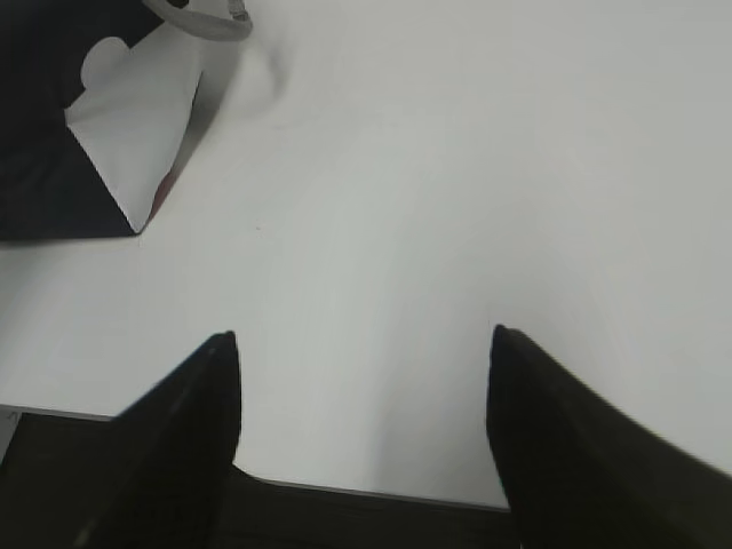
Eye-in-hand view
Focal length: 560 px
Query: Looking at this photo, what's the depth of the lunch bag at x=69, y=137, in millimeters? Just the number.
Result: 360
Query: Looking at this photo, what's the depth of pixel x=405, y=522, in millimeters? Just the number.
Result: 302
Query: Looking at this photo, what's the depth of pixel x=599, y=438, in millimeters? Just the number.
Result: 78
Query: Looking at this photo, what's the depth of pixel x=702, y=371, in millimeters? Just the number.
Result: 329
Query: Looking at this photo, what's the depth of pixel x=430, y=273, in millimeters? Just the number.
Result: 378
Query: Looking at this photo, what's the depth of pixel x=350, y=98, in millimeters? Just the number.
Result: 471
